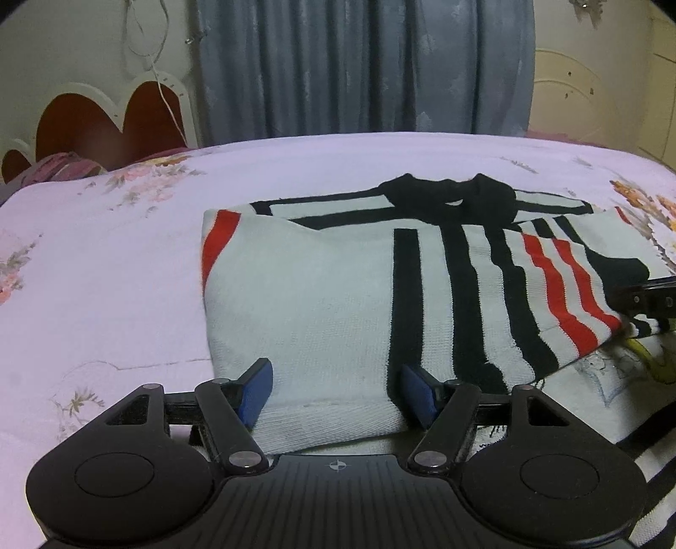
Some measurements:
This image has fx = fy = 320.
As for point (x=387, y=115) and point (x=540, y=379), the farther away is point (x=387, y=115).
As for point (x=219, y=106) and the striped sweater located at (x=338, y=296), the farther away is point (x=219, y=106).
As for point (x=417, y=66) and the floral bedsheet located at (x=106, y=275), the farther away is point (x=417, y=66).
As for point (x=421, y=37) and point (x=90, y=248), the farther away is point (x=421, y=37).
